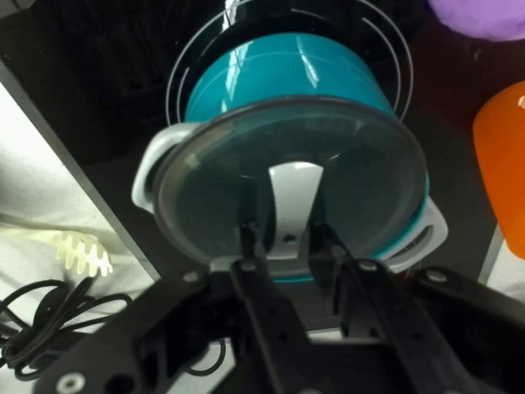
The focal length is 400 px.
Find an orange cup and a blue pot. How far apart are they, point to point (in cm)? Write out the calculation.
Orange cup: pixel (521, 164), depth ≈ 20.1 cm
Blue pot: pixel (289, 70), depth ≈ 16.1 cm
Gap in the image plane ≈ 12.9 cm
Depth gap = 20.1 - 16.1 = 4.0 cm
Total distance = √(gap in the image plane² + depth gap²) = √(12.9² + 4.0²) = 13.5 cm
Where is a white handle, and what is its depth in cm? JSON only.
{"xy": [295, 189], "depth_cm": 14.4}
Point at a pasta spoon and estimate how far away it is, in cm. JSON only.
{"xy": [81, 251], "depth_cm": 32.9}
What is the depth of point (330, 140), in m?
0.135
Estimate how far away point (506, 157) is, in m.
0.214
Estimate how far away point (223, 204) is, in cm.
15.6
